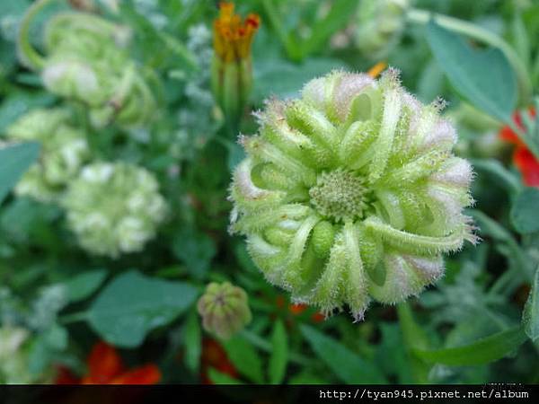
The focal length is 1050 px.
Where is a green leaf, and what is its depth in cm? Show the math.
Pixel: (137, 307)
Opposite edges: (90, 323), (195, 288)
Size in pixels = sqrt((195 - 90)^2 + (323 - 288)^2) = 111 px
Real size ≈ 3.3 cm
Depth = focal length * real size / size in pixels = 1050 * 3.3 / 111 = 31.2 cm
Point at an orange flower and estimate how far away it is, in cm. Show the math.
Pixel: (110, 370)
Opposite edges: (58, 369), (160, 372)
Size in pixels = sqrt((160 - 58)^2 + (372 - 369)^2) = 102 px
Real size ≈ 3.1 cm
Depth = focal length * real size / size in pixels = 1050 * 3.1 / 102 = 31.9 cm
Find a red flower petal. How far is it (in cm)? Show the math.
Pixel: (139, 376)
Opposite edges: (110, 381), (160, 372)
Size in pixels = sqrt((160 - 110)^2 + (381 - 372)^2) = 51 px
Real size ≈ 1.5 cm
Depth = focal length * real size / size in pixels = 1050 * 1.5 / 51 = 30.9 cm
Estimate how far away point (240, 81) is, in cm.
28.2
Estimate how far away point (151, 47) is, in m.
0.32
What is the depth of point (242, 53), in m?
0.28
